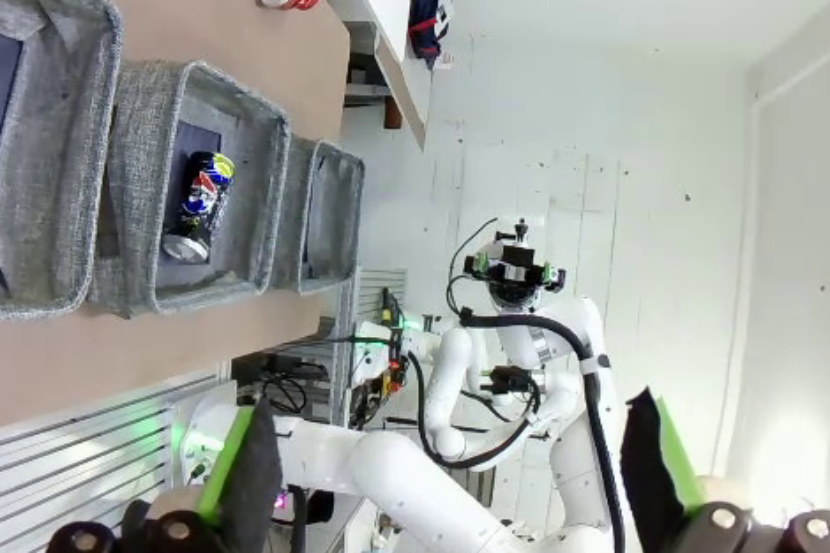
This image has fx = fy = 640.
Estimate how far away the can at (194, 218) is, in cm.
68.0
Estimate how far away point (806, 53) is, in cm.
256.7
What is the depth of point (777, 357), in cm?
278.8
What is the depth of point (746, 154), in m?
3.371
